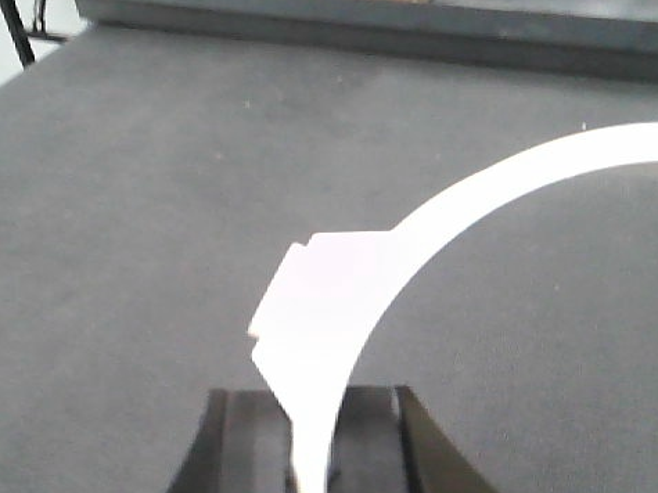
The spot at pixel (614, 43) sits 863 millimeters from the camera.
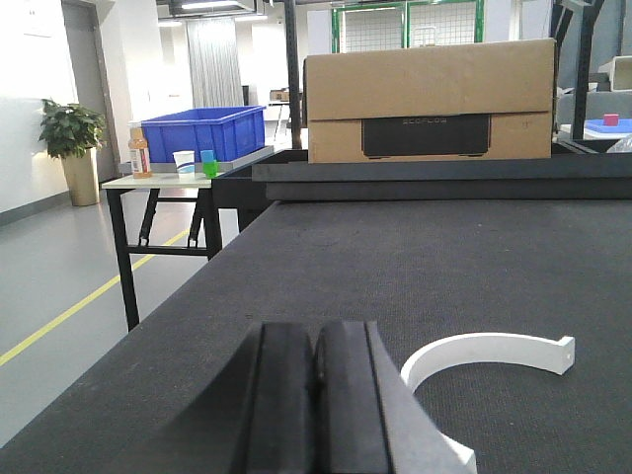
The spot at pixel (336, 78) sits 997 millimeters from the camera.
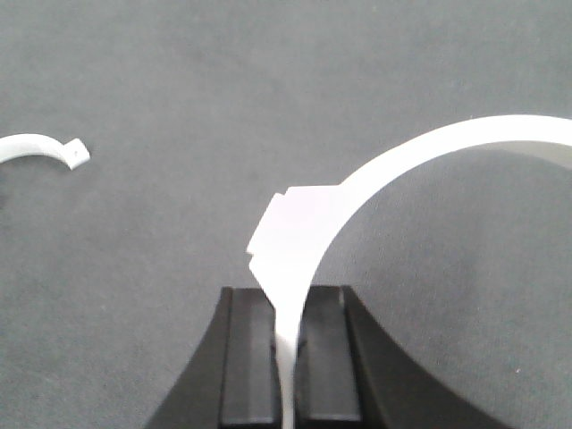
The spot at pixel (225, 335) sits 94 millimeters from the camera.
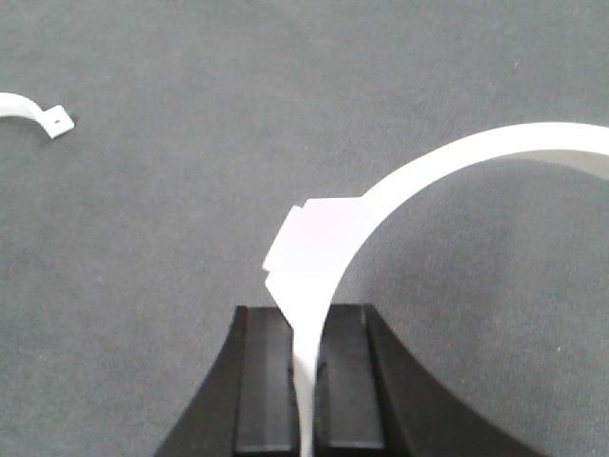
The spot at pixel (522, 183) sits 402 millimeters from the camera.
